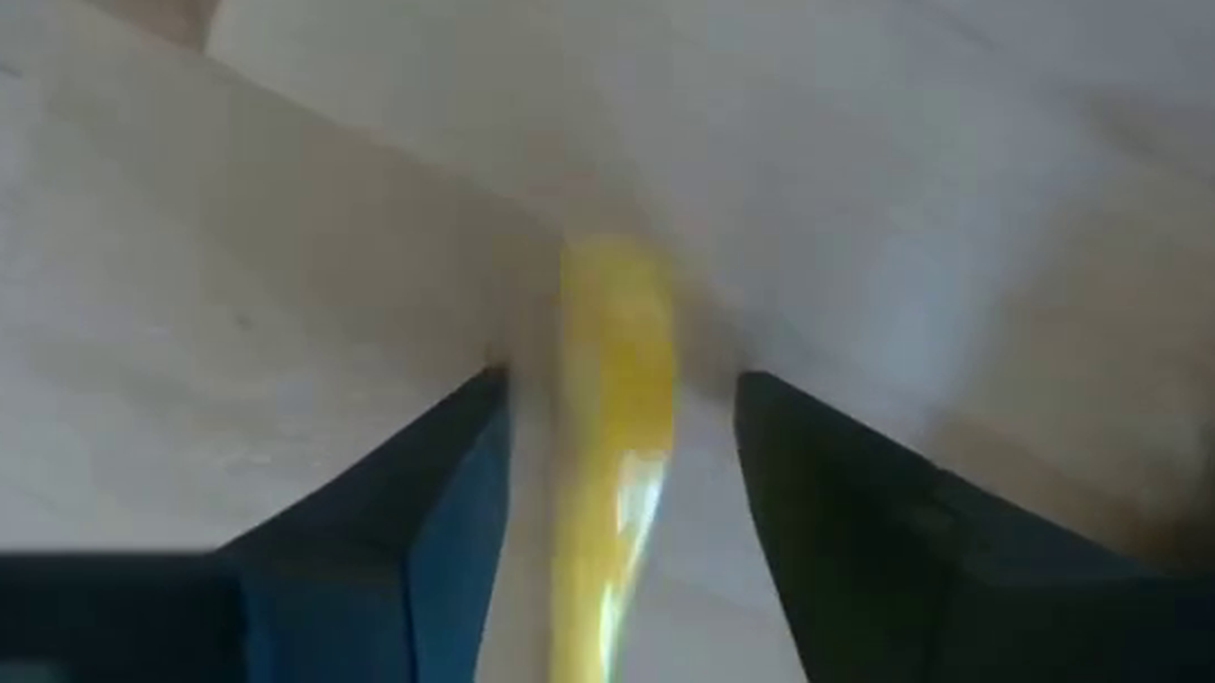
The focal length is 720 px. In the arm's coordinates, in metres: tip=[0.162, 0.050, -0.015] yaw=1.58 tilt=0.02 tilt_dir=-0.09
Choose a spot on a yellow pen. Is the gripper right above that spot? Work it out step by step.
Yellow pen: at (616, 425)
Spot straight below the gripper: (632, 394)
Offset right in the picture ≈ -0.003 m
Offset up in the picture ≈ -0.001 m
Picture right, in the arm's axes = (cos(yaw), sin(yaw)) = (cos(1.58), sin(1.58)) = (-0.009, 1.000)
Picture up, in the arm's axes = (-sin(yaw), cos(yaw)) = (-1.000, -0.009)
Move = offset right × picture right + offset up × picture up = -0.003 × (-0.009, 1.000) + (-0.001) × (-1.000, -0.009) = (0.001, -0.003) m
New position = tip + move = (0.162, 0.050) + (0.001, -0.003) = (0.163, 0.047) m
Distance to move = √(0.001² + (-0.003)²) = 0.003 m
Lined up (within 0.02 m)? 0.003 < 0.02, so yes
